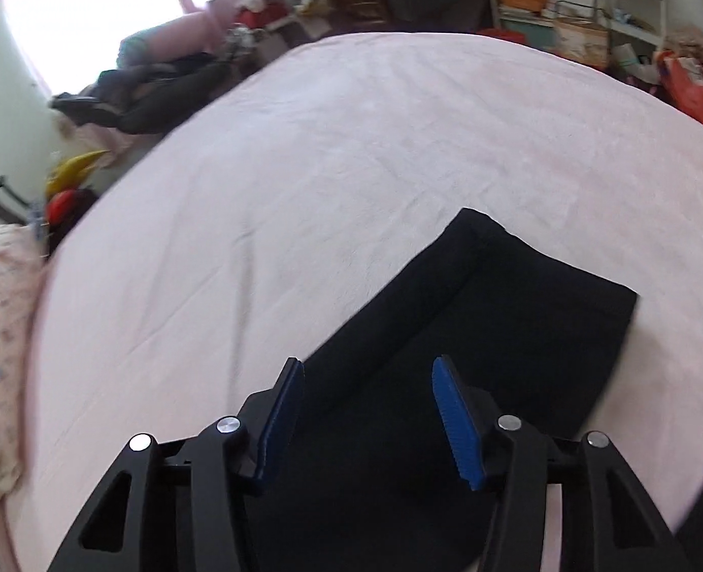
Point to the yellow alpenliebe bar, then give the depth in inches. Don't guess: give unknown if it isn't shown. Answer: unknown
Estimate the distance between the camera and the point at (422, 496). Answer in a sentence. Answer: I'd say 4.8 inches.
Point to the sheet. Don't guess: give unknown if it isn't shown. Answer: (369, 157)
